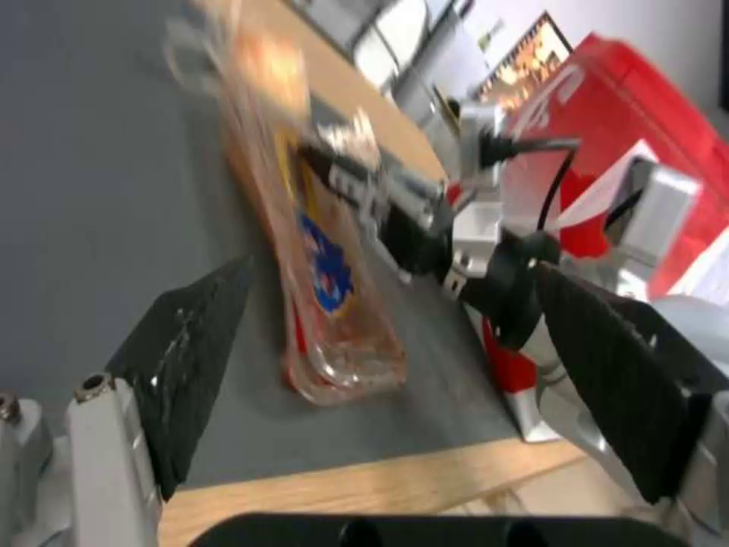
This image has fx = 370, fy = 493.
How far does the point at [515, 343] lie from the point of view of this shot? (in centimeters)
24
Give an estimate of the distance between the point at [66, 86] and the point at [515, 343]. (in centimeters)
29
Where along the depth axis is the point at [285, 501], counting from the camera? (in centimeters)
18
